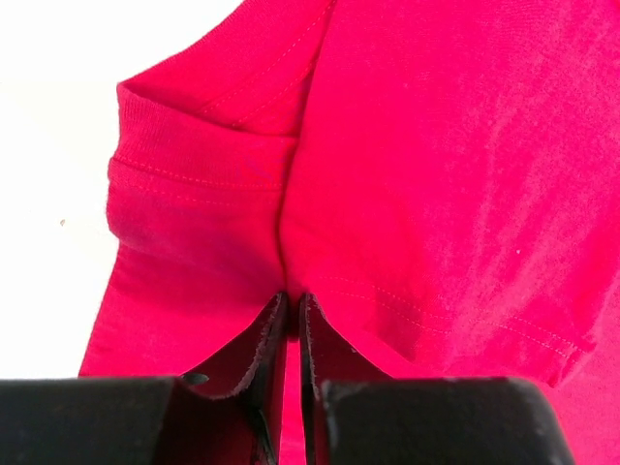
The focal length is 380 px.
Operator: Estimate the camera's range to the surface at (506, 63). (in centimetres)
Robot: 13.1 cm
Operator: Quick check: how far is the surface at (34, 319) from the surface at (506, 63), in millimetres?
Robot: 201 mm
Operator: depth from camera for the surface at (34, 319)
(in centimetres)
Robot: 14.7 cm
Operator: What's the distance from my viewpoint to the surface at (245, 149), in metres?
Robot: 0.125 m
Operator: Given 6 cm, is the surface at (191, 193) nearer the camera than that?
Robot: no
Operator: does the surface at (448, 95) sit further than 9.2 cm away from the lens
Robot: yes
